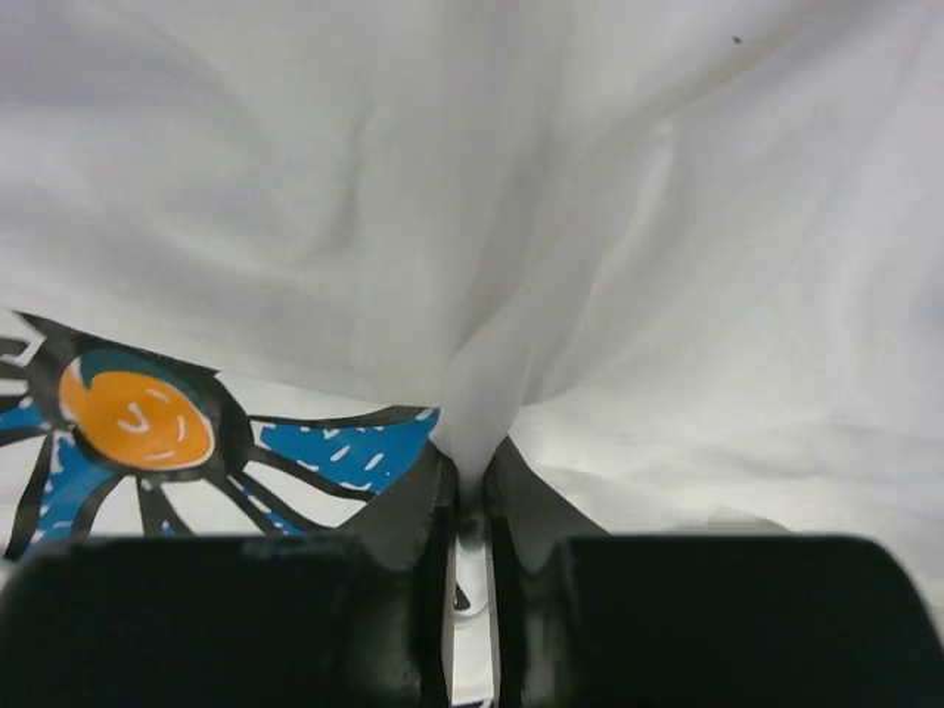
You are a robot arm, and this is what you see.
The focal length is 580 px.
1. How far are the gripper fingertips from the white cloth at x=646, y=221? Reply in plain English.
Distance from the claw tips to the white cloth at x=646, y=221 is estimated at 71 mm.
